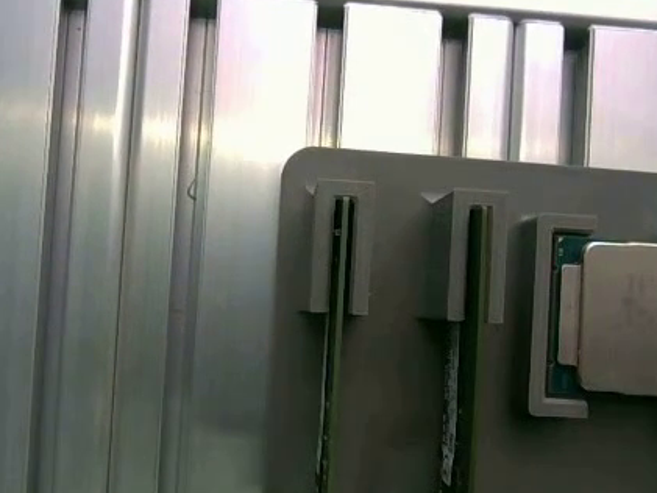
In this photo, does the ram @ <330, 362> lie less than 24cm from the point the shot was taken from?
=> Yep
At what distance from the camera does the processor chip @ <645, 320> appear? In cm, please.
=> That's 17.8cm.
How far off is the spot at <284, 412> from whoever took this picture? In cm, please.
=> It's roughly 17.9cm from the lens.
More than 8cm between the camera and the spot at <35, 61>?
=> Yep
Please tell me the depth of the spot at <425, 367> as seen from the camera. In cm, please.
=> The camera is 18.3cm from the spot at <425, 367>.
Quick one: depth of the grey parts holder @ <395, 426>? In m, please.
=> Maybe 0.180m.
